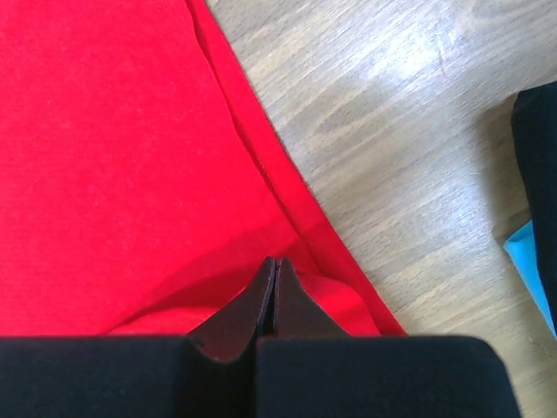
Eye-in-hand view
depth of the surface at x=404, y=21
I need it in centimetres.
16.9
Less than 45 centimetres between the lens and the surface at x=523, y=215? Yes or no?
yes
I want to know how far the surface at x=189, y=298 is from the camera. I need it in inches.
8.5
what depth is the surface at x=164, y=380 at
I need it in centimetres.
3.4
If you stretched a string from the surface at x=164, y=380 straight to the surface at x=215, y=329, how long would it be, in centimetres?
5.1
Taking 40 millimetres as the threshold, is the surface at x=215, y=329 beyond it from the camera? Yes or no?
yes
